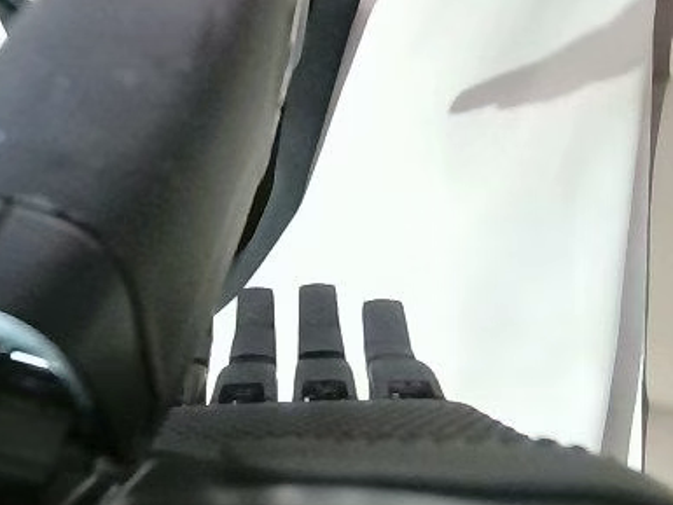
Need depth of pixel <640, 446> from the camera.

Approximately 38.3 centimeters.

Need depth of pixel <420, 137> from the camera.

Approximately 30.9 centimeters.

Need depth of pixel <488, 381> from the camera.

Approximately 30.4 centimeters.

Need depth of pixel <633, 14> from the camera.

Approximately 34.0 centimeters.

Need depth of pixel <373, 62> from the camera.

Approximately 31.2 centimeters.

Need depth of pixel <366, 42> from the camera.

Approximately 31.2 centimeters.

